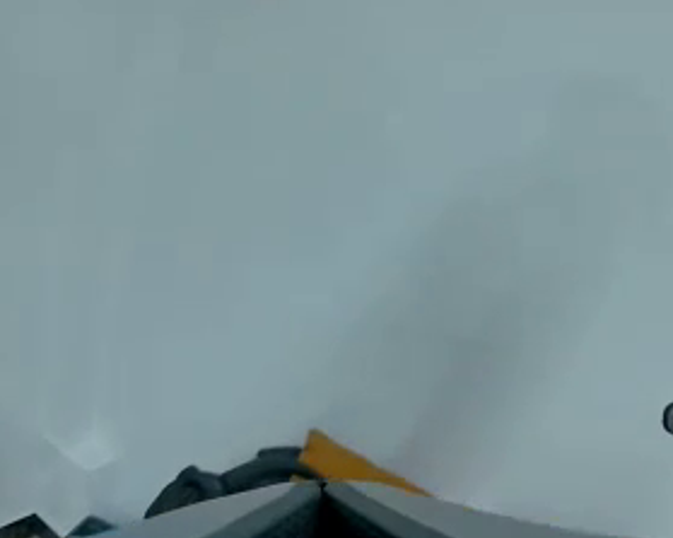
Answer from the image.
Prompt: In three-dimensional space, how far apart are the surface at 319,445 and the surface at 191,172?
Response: 62.9cm

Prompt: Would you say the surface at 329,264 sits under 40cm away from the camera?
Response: nope

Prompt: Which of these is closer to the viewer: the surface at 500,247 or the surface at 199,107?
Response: the surface at 500,247

